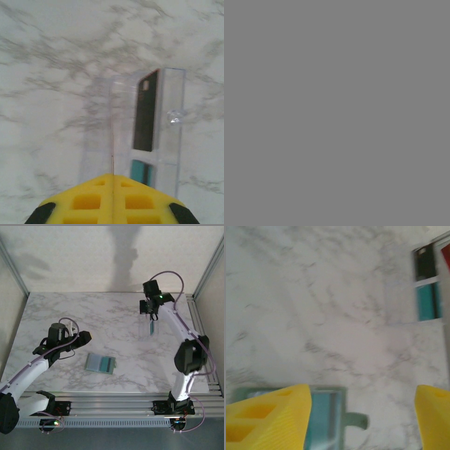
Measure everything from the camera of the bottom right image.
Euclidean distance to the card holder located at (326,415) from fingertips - 7.6 inches
